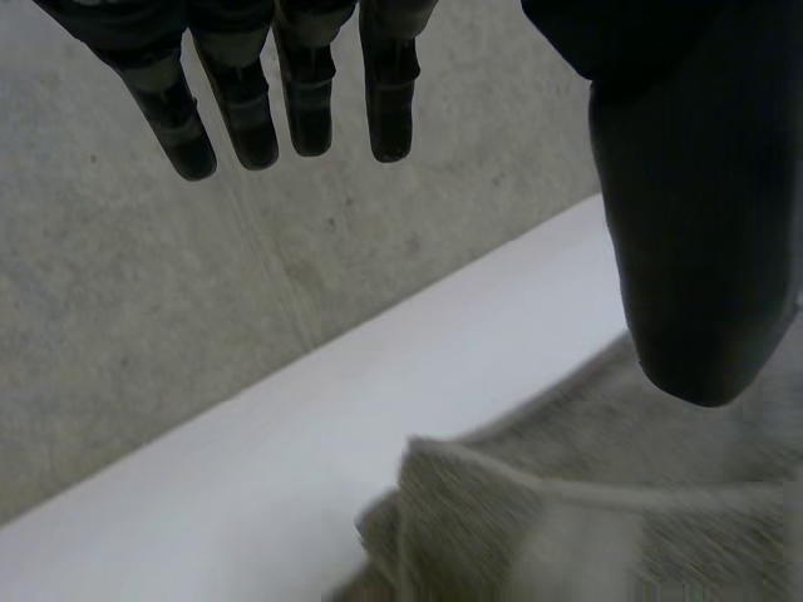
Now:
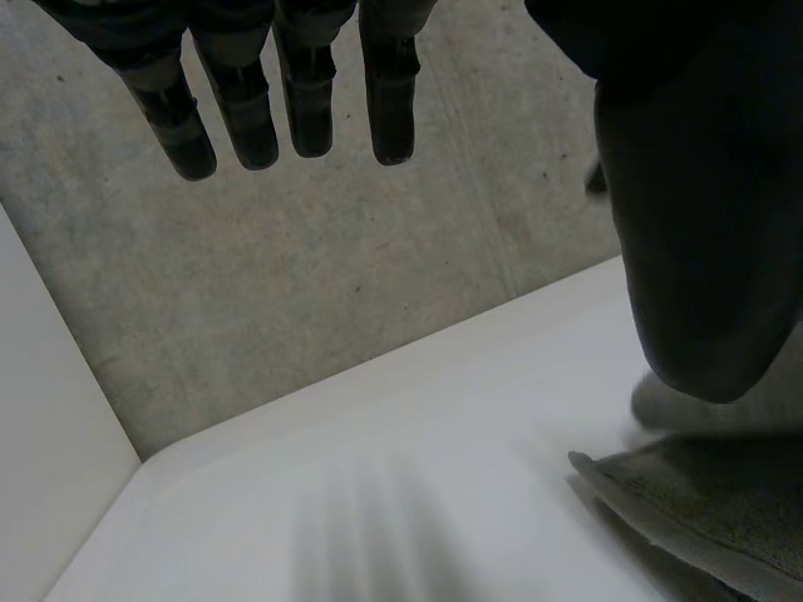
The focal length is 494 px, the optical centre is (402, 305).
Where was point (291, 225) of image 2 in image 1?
[21, 292]
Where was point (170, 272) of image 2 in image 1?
out of view
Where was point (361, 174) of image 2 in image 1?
[118, 228]
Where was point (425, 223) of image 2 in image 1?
[204, 280]
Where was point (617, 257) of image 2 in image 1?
[410, 300]
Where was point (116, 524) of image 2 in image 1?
out of view
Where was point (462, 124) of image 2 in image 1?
[237, 170]
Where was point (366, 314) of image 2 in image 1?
[139, 390]
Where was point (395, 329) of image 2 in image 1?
[178, 403]
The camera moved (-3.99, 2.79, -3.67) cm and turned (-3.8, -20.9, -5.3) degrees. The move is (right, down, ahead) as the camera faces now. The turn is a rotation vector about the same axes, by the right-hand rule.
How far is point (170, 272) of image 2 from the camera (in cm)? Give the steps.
In image 1: out of view, so can't triangulate
Estimated depth ≈ 63.7 cm
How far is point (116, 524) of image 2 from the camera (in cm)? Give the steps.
In image 1: out of view, so can't triangulate
Estimated depth ≈ 48.0 cm
